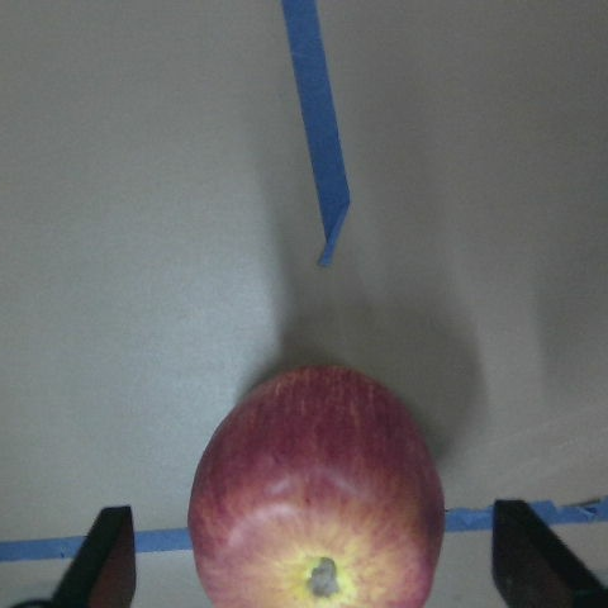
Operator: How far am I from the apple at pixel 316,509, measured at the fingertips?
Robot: around 0.4 centimeters
